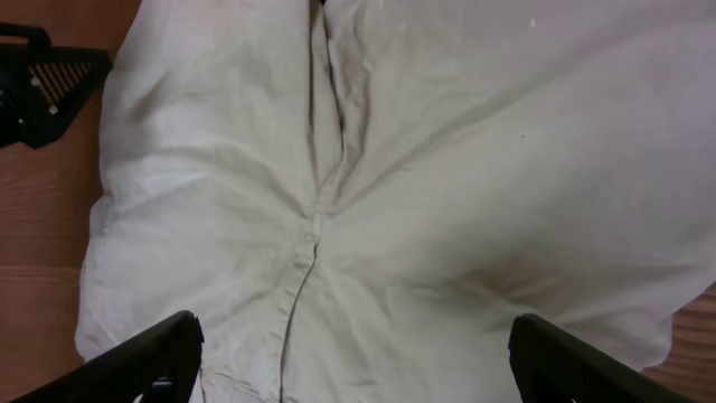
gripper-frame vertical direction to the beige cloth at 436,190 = Down
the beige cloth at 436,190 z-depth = 26.8 cm
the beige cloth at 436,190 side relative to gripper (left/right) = Right
